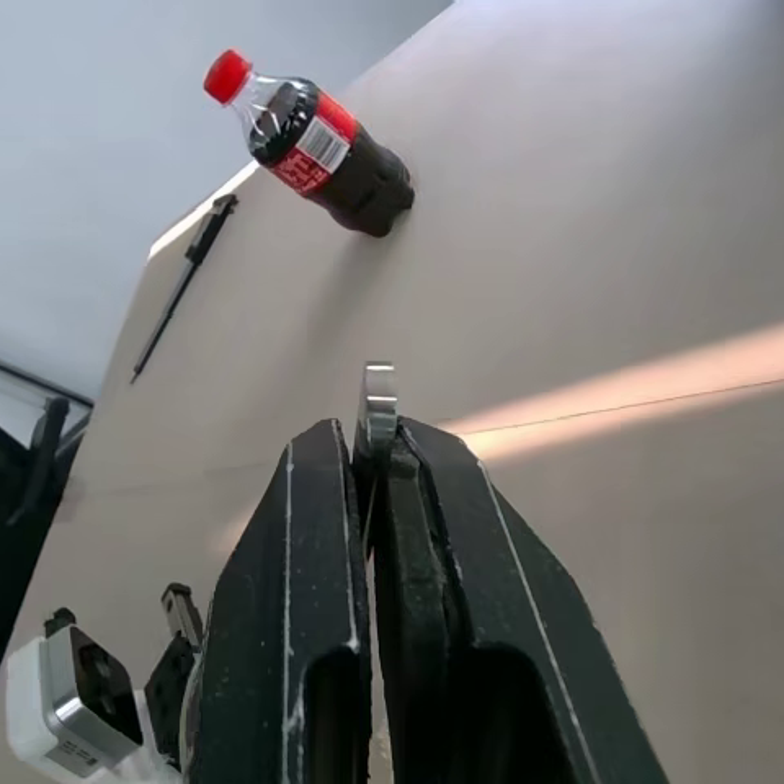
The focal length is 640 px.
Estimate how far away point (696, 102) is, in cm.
27.3
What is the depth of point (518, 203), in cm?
33.8
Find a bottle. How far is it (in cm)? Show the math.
Position in the image: (301, 134)
Edge pixels: (214, 65), (399, 213)
Size in pixels = √((399 − 214)² + (213 − 65)²) = 237 px
Real size ≈ 14.2 cm
Depth = focal length × real size ÷ size in pixels = 640 × 14.2 ÷ 237 = 38.3 cm
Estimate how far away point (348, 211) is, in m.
0.403
